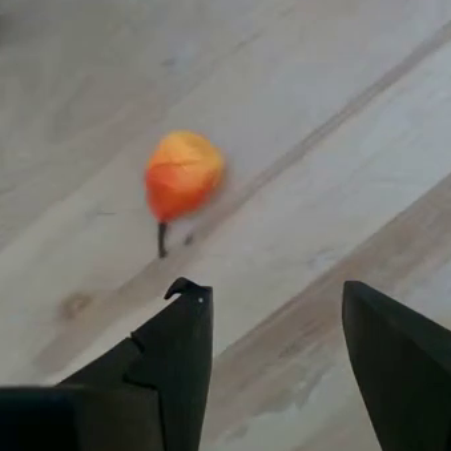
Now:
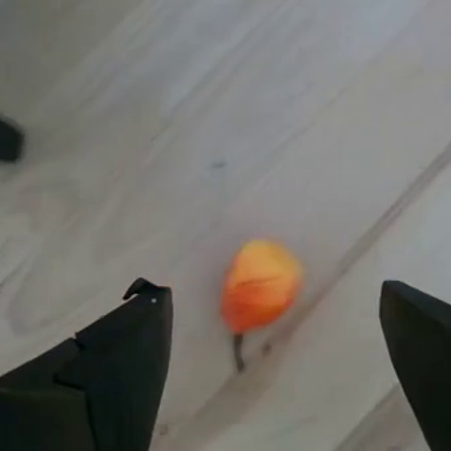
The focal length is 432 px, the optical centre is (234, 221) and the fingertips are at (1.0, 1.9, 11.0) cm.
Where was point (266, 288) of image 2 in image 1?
[182, 172]
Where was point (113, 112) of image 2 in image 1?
[80, 4]
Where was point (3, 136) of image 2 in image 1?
out of view
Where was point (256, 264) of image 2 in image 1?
[174, 148]
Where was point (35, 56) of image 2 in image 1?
out of view
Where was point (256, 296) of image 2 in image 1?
[171, 179]
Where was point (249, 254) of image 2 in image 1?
[171, 141]
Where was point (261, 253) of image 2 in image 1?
[181, 140]
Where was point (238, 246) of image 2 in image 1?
[165, 134]
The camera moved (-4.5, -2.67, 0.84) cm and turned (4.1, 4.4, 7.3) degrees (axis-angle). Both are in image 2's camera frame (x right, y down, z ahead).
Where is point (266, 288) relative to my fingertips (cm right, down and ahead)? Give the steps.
Same point in image 1: (182, 172)
Lens distortion: small
Without the rotation = (182, 172) rotated by (-4.1, -4.4, -7.3) degrees = (144, 212)
Disparity in x = 144 − 266 = -122 px
Pixels from centre = 144 − 234 = -90 px
Depth = (focal length × move right − pixels from centre × move ahead) ÷ disparity = (432 × (-4.5) − (-90) × 0.84) ÷ (-122) = (-1944 − (-75.6)) ÷ (-122) = -1868.4 ÷ (-122) = 15.3 cm
Right of the camera = (x − centre x) × depth ÷ focal length = (266 − 234) × 15.3 ÷ 432 = 1.1 cm
Down from the camera = (y − centre y) × depth ÷ focal length = (288 − 221) × 15.3 ÷ 432 = 2.4 cm
Offset = (right, down, depth) − fingertips = (1.1, 2.4, 15.3) − (1.0, 1.9, 11.0) = (0.1, 0.5, 4.3) cm
Between the fingers? no
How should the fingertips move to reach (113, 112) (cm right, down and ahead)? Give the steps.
Same point in image 1: (80, 4)
Lens distortion: small
Without the rotation = (80, 4) rotated by (-4.1, -4.4, -7.3) degrees = (22, 58)
Disparity in x = 22 − 113 = -91 px
Pixels from centre = 22 − 234 = -212 px
Depth = (focal length × move right − pixels from centre × move ahead) ÷ disparity = (432 × (-4.5) − (-212) × 0.84) ÷ (-91) = (-1944 − (-178.08)) ÷ (-91) = -1765.92 ÷ (-91) = 19.4 cm
Right of the camera = (x − centre x) × depth ÷ focal length = (113 − 234) × 19.4 ÷ 432 = -5.4 cm
Down from the camera = (y − centre y) × depth ÷ focal length = (112 − 221) × 19.4 ÷ 432 = -4.9 cm
Offset = (right, down, depth) − fingertips = (-5.4, -4.9, 19.4) − (1.0, 1.9, 11.0) = (-6.4, -6.8, 8.4) cm
Between the fingers? no
